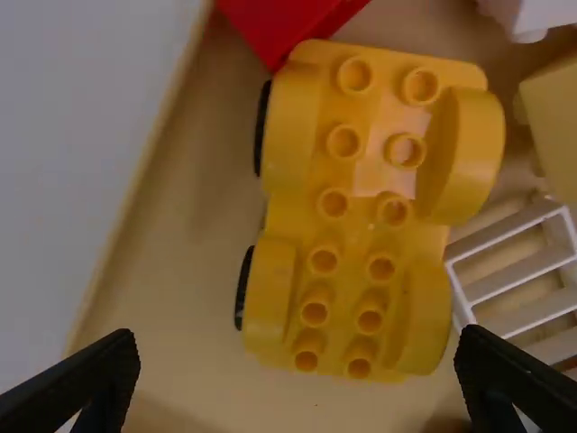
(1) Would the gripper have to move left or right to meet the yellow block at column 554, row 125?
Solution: Right
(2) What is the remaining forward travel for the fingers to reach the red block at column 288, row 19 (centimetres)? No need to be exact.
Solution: 2 cm
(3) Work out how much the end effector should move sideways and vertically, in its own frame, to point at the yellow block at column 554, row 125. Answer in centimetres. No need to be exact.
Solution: Right: 6 cm and up: 6 cm
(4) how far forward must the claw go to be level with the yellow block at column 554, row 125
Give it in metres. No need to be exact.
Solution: 0.02 m
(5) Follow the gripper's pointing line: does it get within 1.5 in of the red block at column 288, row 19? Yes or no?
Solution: No
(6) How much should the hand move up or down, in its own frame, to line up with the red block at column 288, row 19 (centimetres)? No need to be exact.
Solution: Up: 8 cm
